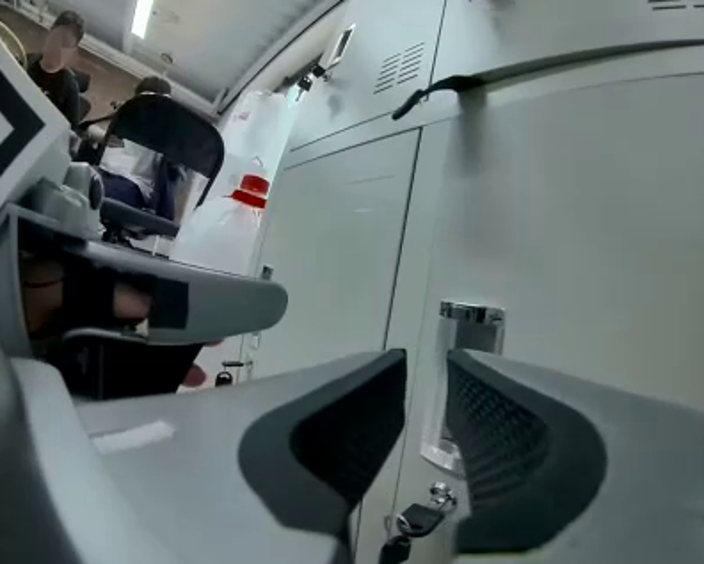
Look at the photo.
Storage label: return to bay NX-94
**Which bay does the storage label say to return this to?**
The label says bay NX-94.

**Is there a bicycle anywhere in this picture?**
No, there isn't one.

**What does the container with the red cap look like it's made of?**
It seems to be made of translucent plastic.

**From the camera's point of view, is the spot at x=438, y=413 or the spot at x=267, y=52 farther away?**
The spot at x=267, y=52

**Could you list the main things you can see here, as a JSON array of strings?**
["gripper jaws", "pale cabinet doors", "keys in a lock", "shiny metal handle", "dark strap", "translucent container with a red cap", "black chair", "people in the background", "ceiling light"]

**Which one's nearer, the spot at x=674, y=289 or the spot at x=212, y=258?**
The spot at x=674, y=289

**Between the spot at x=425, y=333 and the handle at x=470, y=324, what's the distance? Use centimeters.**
3.4cm

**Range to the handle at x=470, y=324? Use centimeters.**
15.5cm

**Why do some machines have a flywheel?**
A flywheel stores rotational energy and helps keep the machine's speed steady.

